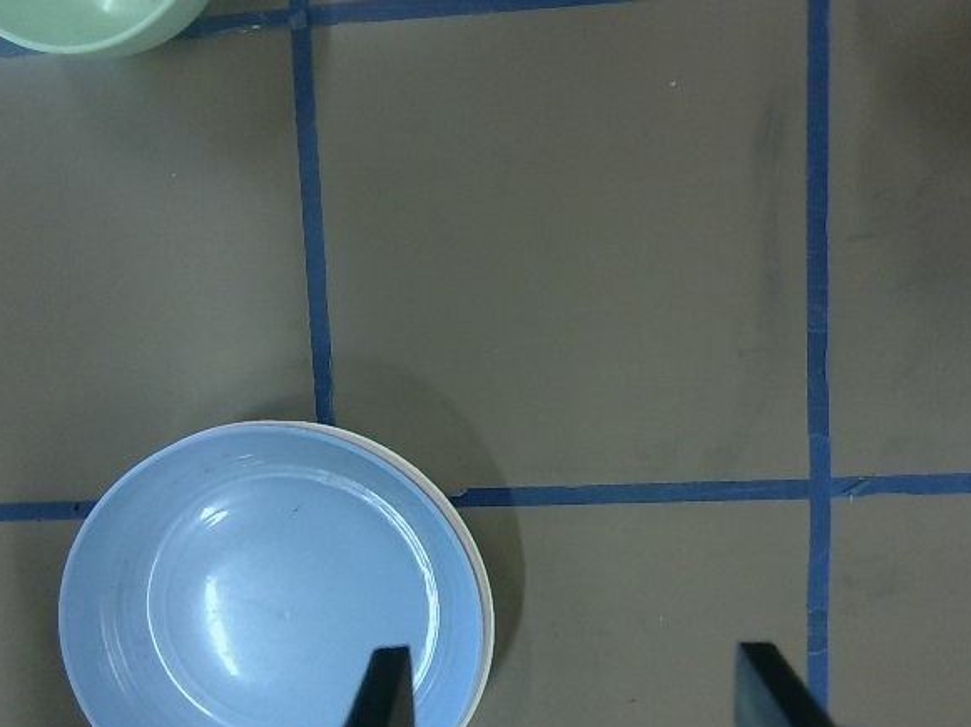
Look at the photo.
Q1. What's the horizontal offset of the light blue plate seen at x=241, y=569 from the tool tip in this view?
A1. left by 15.4 cm

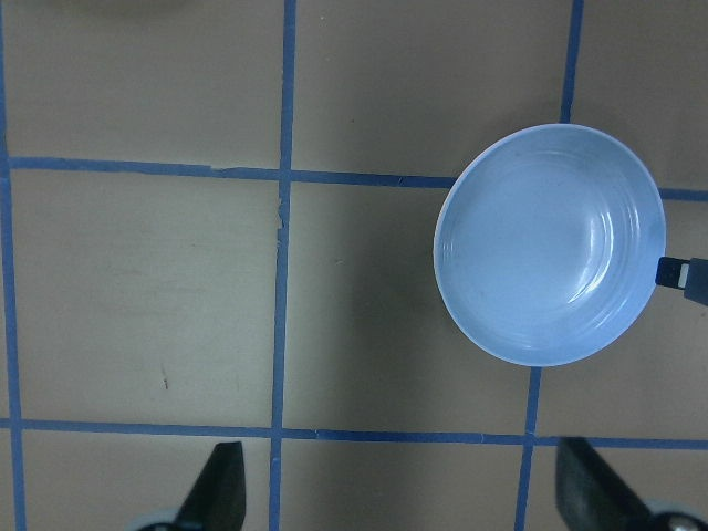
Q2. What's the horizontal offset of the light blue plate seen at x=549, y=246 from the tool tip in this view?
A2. right by 15.7 cm

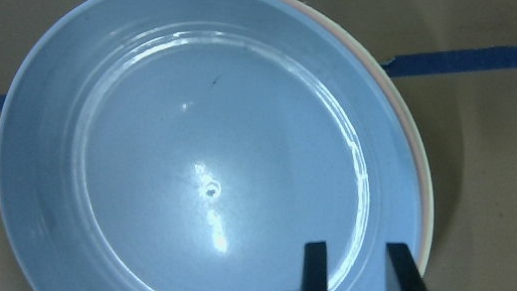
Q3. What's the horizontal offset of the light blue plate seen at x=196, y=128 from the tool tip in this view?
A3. left by 7.6 cm

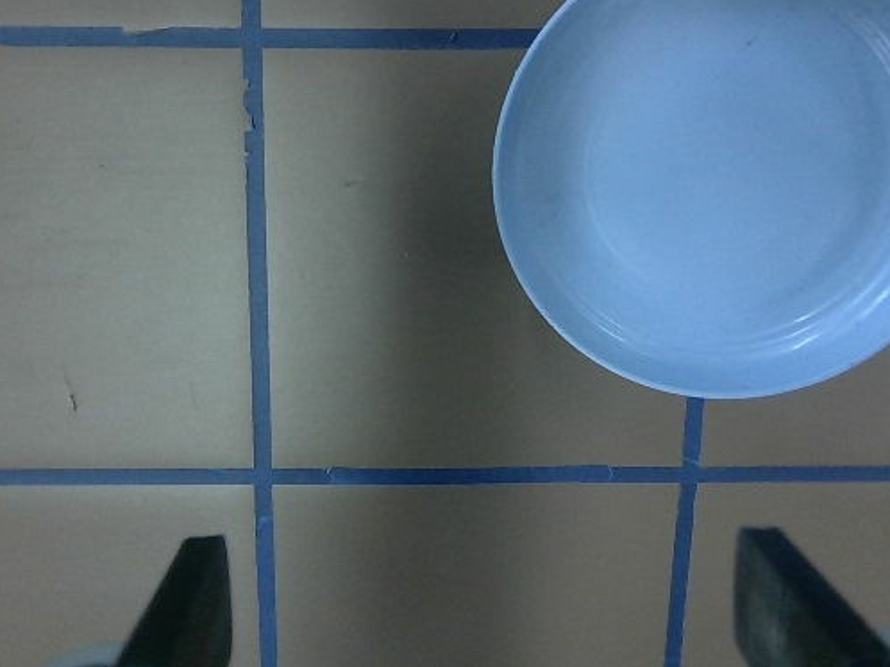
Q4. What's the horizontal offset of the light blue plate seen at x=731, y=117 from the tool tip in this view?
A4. right by 14.9 cm

